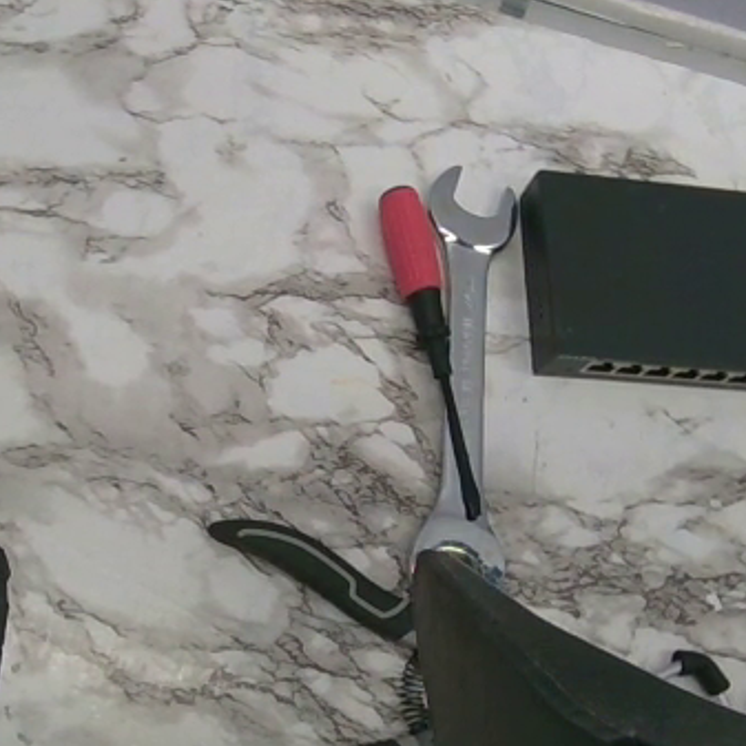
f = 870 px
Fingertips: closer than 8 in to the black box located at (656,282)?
no
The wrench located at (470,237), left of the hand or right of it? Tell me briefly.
Easy: right.
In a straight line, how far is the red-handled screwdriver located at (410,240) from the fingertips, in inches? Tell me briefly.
The gap is 11.9 in.
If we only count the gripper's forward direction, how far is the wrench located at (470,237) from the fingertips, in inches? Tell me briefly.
About 10.9 in, forward only.
